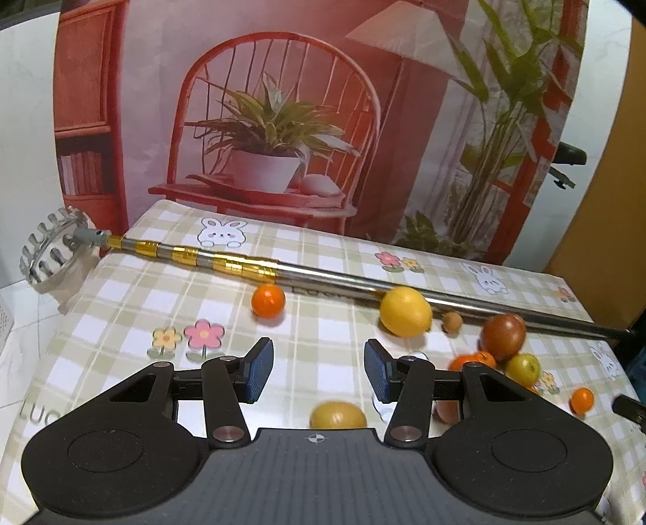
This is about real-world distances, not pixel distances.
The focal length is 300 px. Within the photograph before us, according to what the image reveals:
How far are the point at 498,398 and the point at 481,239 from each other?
0.759m

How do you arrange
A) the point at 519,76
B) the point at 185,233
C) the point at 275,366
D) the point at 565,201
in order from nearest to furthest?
the point at 275,366 < the point at 185,233 < the point at 519,76 < the point at 565,201

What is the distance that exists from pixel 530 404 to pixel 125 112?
2.273ft

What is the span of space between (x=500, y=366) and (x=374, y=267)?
0.229 metres

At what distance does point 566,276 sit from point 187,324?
81.2 centimetres

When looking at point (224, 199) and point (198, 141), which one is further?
point (224, 199)

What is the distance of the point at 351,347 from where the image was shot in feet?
1.006

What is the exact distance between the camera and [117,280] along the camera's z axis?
305mm

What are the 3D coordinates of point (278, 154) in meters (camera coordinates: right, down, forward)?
(-0.076, -0.233, 0.564)

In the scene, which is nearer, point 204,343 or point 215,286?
point 204,343

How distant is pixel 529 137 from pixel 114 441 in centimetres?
83.9

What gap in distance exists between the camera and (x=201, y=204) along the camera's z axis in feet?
2.004

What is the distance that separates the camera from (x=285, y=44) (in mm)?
423

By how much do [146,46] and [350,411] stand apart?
65.5cm

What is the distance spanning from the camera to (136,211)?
591 mm

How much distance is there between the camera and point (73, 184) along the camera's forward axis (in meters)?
0.518

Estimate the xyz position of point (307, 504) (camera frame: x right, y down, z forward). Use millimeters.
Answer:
(-2, 40, 40)

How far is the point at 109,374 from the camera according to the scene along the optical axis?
21.4 cm

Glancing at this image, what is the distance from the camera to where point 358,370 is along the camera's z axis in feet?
0.939

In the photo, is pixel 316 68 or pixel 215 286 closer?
pixel 215 286

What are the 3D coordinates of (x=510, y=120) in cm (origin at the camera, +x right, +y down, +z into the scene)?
(44.4, -34.7, 51.9)

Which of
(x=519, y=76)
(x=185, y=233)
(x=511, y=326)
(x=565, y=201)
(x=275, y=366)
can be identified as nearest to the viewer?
(x=275, y=366)

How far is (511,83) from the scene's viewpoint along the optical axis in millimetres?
463
